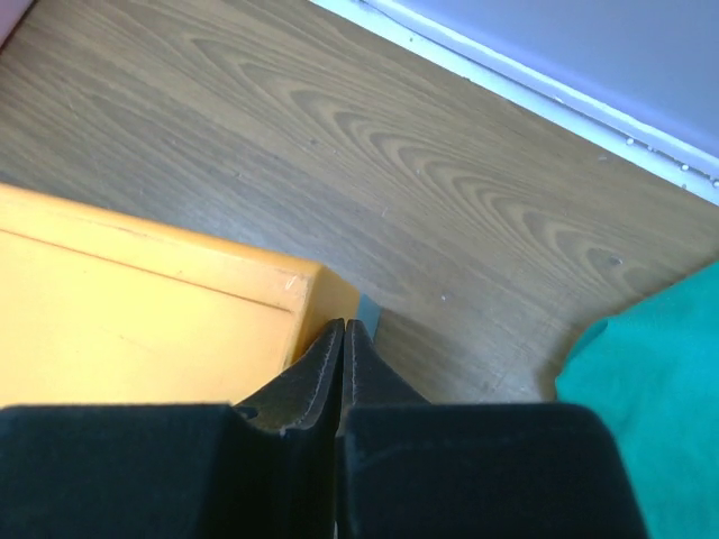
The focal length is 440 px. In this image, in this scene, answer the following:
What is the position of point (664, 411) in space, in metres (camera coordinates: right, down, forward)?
(0.131, 0.061, 0.189)

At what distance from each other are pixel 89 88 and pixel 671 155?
0.40 meters

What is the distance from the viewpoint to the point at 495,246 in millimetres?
262

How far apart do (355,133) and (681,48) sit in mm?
177

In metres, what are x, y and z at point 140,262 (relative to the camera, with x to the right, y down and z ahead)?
(-0.065, -0.003, 0.128)

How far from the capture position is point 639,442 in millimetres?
193

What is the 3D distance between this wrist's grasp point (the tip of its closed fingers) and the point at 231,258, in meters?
0.05

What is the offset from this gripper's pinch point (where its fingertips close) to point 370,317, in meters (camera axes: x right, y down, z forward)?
(0.010, 0.006, 0.099)

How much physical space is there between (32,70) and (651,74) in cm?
42.7

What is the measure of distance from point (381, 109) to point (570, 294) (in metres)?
0.16

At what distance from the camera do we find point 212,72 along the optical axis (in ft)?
1.02

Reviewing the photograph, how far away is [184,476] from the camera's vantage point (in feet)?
0.10

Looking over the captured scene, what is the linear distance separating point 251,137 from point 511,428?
0.978 ft

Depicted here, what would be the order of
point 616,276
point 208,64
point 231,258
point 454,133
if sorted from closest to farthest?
point 231,258 → point 616,276 → point 454,133 → point 208,64

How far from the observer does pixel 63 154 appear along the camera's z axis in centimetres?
32.1

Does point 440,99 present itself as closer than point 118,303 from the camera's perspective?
No

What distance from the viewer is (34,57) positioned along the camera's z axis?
0.34 m

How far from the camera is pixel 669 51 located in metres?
0.21

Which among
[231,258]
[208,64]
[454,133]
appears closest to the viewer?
[231,258]

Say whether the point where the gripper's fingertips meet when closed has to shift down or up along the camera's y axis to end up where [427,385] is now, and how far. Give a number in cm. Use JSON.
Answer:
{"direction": "down", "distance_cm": 4.6}

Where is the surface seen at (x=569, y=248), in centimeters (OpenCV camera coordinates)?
(12.0, -1.3, 25.5)

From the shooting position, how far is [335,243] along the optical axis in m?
0.28

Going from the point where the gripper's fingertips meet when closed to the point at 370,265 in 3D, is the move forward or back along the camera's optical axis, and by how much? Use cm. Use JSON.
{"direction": "forward", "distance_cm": 12.3}

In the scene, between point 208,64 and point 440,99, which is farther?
point 208,64

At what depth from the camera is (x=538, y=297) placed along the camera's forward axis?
254 millimetres

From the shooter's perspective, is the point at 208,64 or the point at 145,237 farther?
the point at 208,64

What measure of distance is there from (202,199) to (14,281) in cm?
17.1
